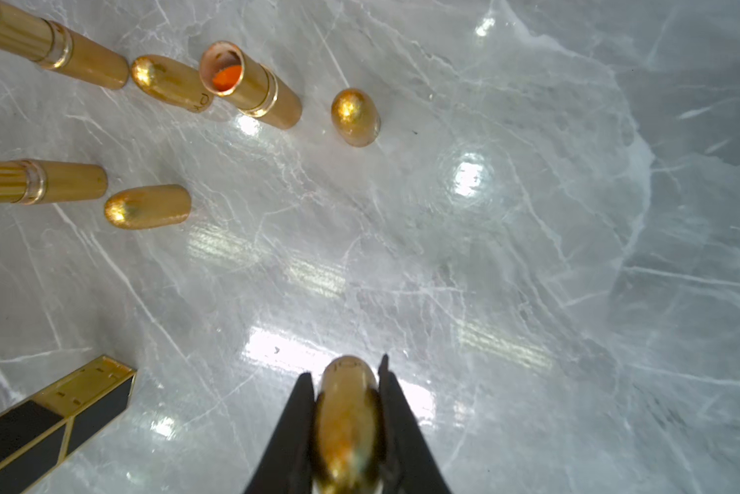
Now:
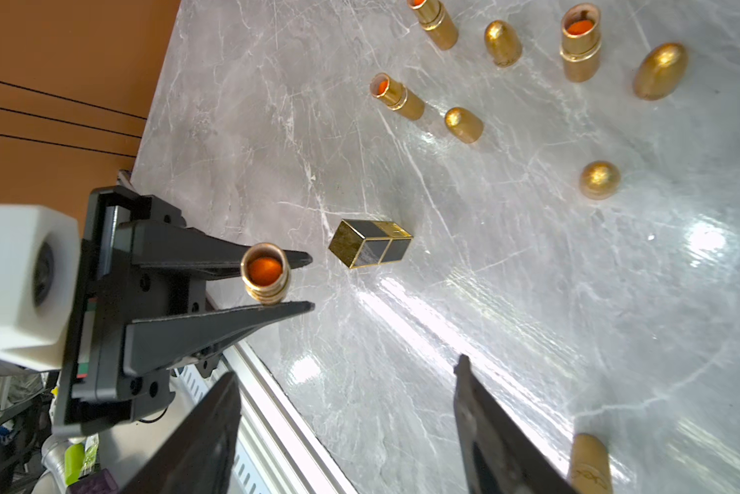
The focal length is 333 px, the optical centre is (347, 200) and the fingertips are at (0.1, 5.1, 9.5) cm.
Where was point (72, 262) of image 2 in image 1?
out of view
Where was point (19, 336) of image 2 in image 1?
out of view
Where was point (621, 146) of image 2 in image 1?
[344, 205]
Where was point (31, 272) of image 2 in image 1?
out of view
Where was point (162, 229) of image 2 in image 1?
out of view
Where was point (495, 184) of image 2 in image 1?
[223, 275]
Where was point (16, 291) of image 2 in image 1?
out of view
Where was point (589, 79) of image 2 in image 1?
[295, 125]
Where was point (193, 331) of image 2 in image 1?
out of view
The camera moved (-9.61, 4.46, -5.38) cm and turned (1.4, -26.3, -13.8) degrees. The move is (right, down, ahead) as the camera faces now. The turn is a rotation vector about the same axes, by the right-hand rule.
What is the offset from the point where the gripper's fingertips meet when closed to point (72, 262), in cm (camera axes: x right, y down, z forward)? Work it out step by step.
In image 1: out of view, so can't triangulate
Depth ~ 10.8 cm
Right of the camera = (x - centre x) * depth / focal length = (72 - 347) * 10.8 / 333 = -8.9 cm
Down from the camera = (y - centre y) * depth / focal length = (262 - 200) * 10.8 / 333 = 2.0 cm
Offset = (right, down, depth) - fingertips = (-8.9, 2.0, 10.8) - (0.1, 5.1, 9.5) = (-9.0, -3.1, 1.3) cm
Between the fingers? no
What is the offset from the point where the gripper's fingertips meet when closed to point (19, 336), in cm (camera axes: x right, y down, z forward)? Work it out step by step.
In image 1: out of view, so can't triangulate
Depth ~ 8.7 cm
Right of the camera ~ -8.6 cm
Down from the camera ~ 3.3 cm
Offset = (right, down, depth) - fingertips = (-8.6, 3.3, 8.7) - (0.1, 5.1, 9.5) = (-8.7, -1.8, -0.8) cm
Between the fingers? no
